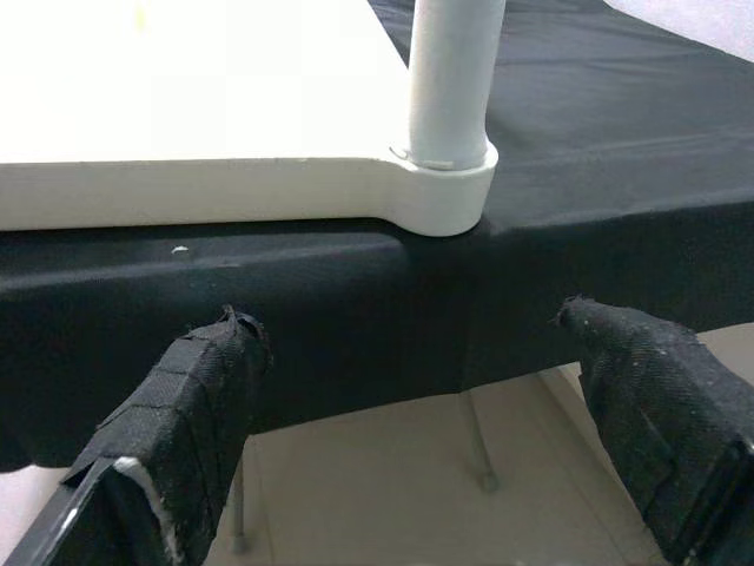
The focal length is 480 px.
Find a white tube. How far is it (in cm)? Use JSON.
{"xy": [456, 32], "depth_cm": 16.3}
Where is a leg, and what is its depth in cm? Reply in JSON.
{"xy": [490, 482], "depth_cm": 86.4}
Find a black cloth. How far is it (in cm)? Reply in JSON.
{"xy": [621, 120], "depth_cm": 36.4}
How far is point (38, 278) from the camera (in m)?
0.194
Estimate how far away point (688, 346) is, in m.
0.076
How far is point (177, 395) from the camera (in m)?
0.069
